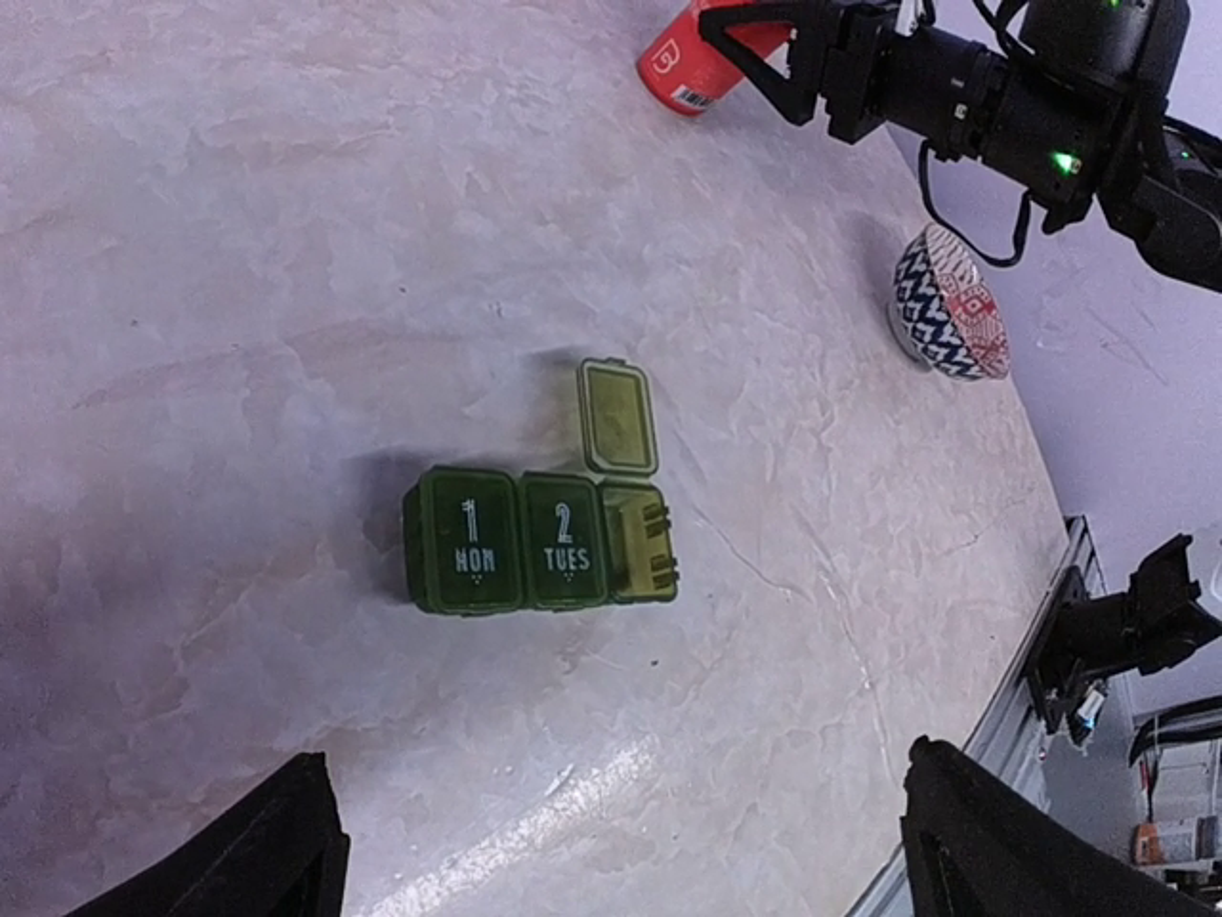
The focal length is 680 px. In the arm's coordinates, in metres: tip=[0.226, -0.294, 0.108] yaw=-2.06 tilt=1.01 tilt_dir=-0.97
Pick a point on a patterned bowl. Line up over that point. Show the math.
Patterned bowl: pixel (944, 314)
Going straight down, the gripper lands at: (403, 759)
Error right in the picture ≈ 0.285 m
Error up in the picture ≈ 0.231 m
Picture right, in the arm's axes = (cos(yaw), sin(yaw)) = (cos(-2.06), sin(-2.06)) = (-0.470, -0.883)
Picture up, in the arm's axes = (-sin(yaw), cos(yaw)) = (0.883, -0.470)
Move = error right × picture right + error up × picture up = 0.285 × (-0.470, -0.883) + 0.231 × (0.883, -0.470) = (0.070, -0.360) m
Goal = tip + move = (0.226, -0.294) + (0.070, -0.360) = (0.296, -0.654) m
Distance to move = √(0.070² + (-0.360)²) = 0.367 m
Lined up already (within 0.02 m)? 0.367 ≥ 0.02, so no
